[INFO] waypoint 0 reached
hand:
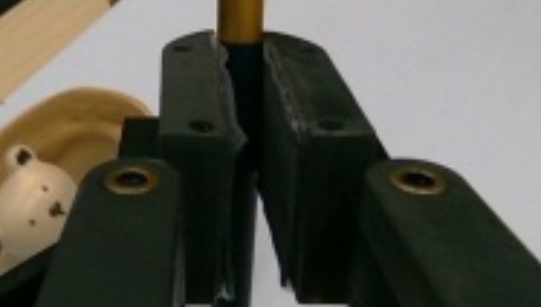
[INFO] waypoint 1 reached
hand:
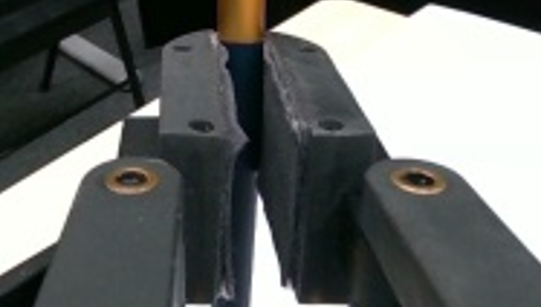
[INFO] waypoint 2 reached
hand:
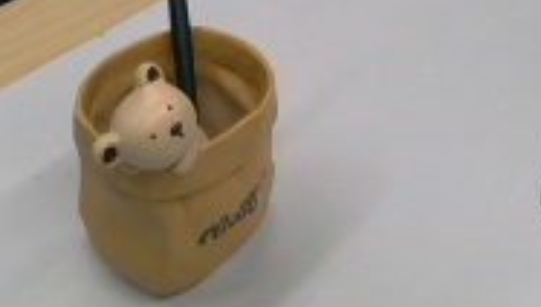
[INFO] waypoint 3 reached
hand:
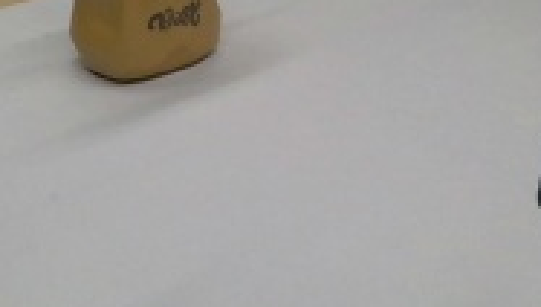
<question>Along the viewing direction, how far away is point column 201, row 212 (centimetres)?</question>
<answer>23.8</answer>
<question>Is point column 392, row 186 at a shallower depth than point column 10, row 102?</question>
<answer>yes</answer>
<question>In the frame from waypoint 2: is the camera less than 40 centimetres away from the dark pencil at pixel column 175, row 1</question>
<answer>yes</answer>
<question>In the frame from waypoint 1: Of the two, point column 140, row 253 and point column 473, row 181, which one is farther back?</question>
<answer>point column 473, row 181</answer>
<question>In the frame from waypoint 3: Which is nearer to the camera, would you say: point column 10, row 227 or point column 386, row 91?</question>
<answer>point column 10, row 227</answer>
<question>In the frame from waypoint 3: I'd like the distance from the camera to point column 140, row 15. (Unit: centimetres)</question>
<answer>30.4</answer>
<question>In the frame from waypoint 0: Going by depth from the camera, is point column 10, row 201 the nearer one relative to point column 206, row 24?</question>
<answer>yes</answer>
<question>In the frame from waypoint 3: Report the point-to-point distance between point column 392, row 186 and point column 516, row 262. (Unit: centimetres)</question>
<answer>5.3</answer>
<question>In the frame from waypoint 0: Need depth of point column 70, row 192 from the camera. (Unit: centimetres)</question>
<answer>19.0</answer>
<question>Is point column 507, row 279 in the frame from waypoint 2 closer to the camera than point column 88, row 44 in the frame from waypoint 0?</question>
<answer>yes</answer>
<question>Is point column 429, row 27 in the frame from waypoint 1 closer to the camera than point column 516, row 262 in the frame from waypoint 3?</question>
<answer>no</answer>
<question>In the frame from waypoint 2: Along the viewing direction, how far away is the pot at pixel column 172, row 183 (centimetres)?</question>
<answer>21.2</answer>
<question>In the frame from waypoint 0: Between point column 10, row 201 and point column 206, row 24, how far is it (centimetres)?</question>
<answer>24.2</answer>
